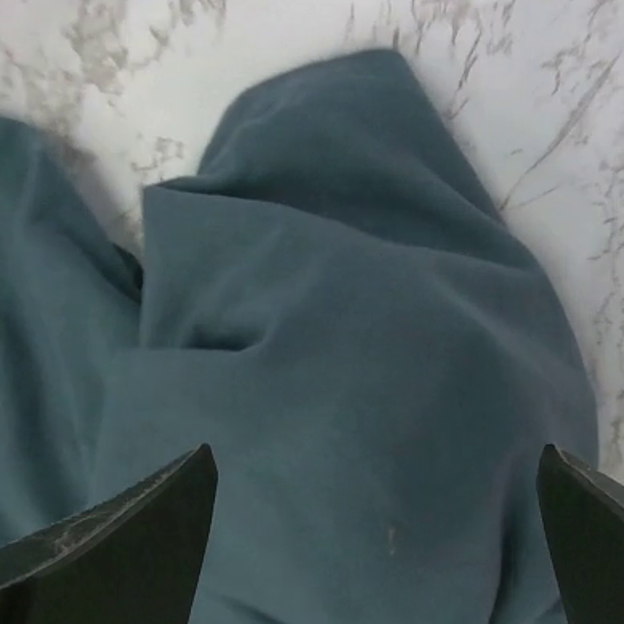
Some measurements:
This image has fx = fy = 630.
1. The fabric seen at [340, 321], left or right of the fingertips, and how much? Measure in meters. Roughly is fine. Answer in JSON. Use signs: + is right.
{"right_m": -0.01}
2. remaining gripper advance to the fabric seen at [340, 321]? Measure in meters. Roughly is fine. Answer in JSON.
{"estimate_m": 0.05}
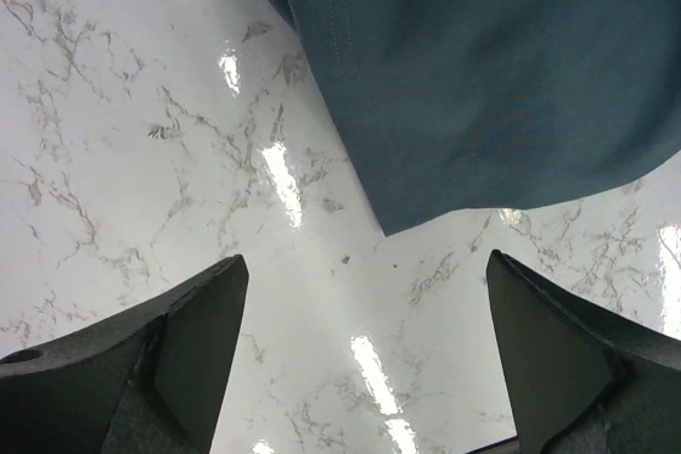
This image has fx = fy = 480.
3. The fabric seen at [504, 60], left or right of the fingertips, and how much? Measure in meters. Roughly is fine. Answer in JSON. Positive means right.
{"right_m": 0.06}
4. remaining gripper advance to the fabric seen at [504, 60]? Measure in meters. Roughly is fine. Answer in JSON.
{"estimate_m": 0.10}
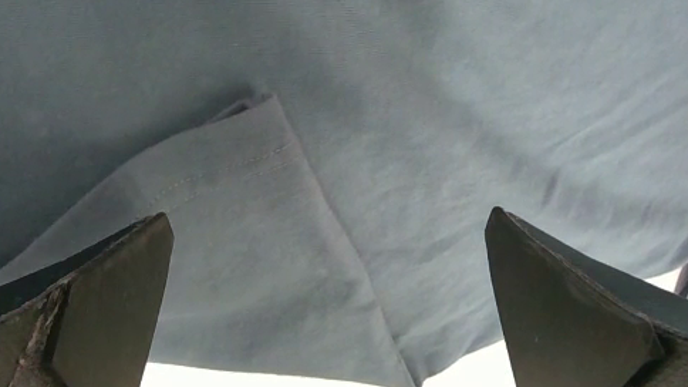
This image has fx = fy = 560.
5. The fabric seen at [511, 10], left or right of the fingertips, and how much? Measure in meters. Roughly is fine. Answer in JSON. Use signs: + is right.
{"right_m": 0.06}
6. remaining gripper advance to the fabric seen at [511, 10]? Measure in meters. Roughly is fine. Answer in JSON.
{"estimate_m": 0.07}
